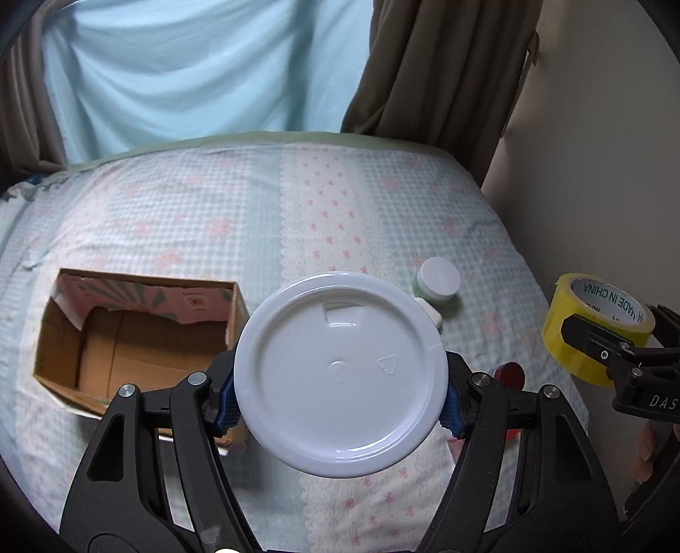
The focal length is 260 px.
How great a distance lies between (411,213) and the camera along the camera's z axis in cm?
50.0

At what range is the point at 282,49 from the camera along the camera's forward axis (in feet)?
1.982

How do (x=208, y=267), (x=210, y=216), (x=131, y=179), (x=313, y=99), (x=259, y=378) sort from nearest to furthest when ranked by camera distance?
(x=259, y=378), (x=208, y=267), (x=210, y=216), (x=131, y=179), (x=313, y=99)

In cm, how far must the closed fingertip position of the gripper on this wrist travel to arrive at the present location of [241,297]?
17.8

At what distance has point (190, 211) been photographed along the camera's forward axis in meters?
0.435

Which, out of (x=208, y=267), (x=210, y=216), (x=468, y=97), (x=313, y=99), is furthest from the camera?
(x=313, y=99)

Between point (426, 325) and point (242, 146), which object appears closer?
point (426, 325)

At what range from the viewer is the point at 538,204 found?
0.571m

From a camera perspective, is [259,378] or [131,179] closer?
[259,378]

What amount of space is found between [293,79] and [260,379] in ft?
2.934

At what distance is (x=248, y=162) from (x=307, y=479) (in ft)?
1.936

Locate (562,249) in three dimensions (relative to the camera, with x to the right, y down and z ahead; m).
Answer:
(0.574, -0.027, 0.499)

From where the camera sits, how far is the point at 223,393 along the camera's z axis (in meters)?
0.067

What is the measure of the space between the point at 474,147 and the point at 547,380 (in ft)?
2.292

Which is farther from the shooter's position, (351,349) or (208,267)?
(208,267)

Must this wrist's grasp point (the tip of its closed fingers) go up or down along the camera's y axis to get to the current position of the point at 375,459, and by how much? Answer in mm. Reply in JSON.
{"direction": "down", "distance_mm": 22}

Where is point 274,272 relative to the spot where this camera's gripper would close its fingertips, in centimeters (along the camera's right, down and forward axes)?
(-10.0, -1.7, 25.5)

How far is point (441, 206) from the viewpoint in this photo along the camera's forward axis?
20.73 inches

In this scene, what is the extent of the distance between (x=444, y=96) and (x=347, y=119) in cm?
30.2

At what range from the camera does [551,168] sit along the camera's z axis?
50.1 centimetres

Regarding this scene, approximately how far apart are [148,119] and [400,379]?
1.087m

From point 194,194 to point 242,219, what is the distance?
0.138 metres

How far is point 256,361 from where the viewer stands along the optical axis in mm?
71

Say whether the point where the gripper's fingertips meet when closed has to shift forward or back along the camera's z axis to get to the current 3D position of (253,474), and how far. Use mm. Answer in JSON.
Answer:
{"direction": "forward", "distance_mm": 87}

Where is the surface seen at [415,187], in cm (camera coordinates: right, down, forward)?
(16.7, -16.3, 55.3)

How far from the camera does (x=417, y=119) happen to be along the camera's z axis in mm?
669

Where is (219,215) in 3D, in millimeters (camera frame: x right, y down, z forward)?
(-222, -81, 436)
